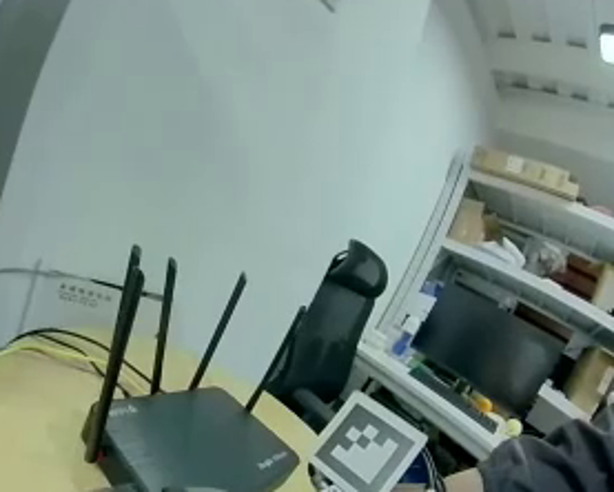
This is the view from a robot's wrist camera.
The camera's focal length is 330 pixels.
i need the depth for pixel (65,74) 42.8 centimetres.
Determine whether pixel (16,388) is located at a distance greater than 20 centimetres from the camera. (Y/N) Y.
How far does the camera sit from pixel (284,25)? 73.3 centimetres.
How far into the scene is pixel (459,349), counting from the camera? 166.9 centimetres.
